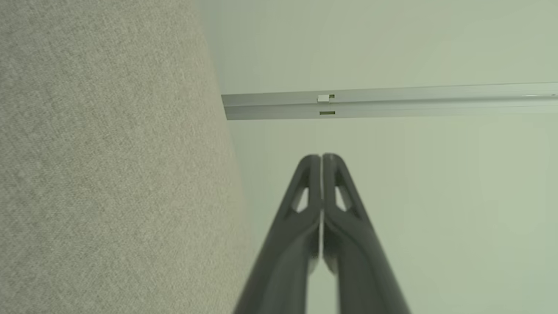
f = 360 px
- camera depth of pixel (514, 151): 26in.
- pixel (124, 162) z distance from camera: 10in.
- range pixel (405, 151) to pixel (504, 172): 8in.
